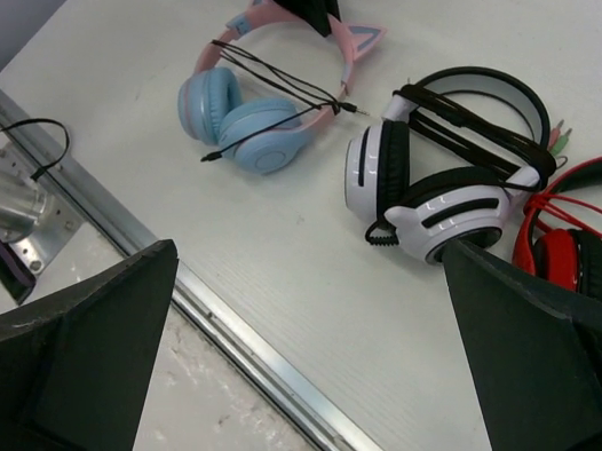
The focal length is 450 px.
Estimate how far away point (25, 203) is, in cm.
53.8
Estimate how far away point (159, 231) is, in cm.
51.2
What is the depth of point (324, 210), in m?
0.467
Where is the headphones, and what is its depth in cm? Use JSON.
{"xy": [467, 202], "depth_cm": 33.8}
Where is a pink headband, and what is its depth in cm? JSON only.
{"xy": [356, 39], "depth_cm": 48.8}
